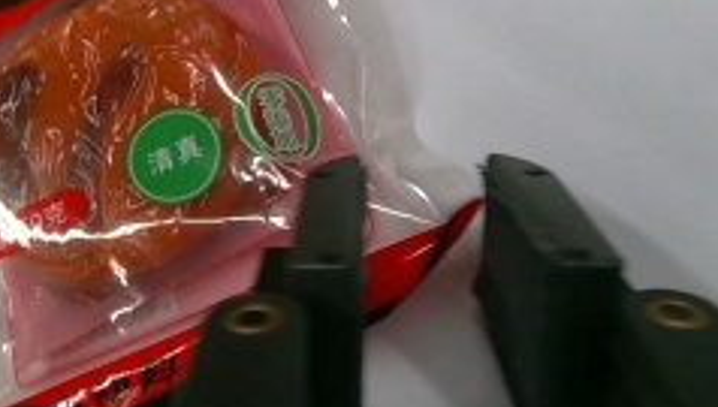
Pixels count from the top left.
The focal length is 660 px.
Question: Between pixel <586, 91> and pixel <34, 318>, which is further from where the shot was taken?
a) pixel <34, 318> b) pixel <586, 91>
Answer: b

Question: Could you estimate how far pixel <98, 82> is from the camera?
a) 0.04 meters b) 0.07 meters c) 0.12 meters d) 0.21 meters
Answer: c

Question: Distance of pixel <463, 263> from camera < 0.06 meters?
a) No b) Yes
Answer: a

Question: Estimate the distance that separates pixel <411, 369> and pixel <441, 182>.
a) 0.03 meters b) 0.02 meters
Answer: a

